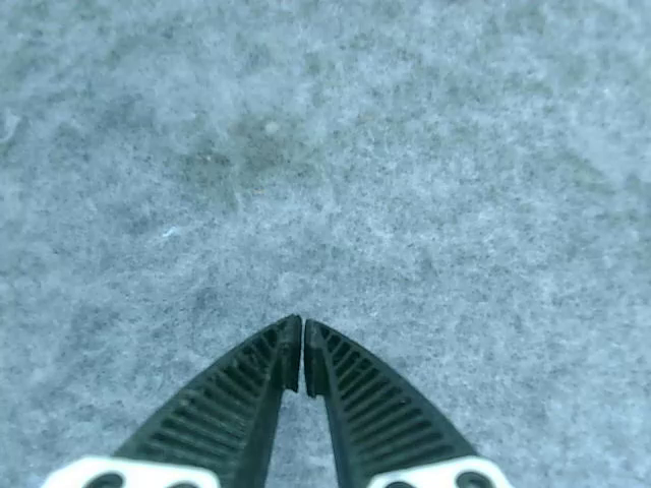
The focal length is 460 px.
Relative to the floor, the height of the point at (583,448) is 0 mm.
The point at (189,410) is 49 mm above the floor.
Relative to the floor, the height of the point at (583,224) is 0 mm.
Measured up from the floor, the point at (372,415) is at 45 mm.
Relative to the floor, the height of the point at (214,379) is 39 mm.
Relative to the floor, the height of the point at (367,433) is 49 mm.
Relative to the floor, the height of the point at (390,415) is 46 mm.
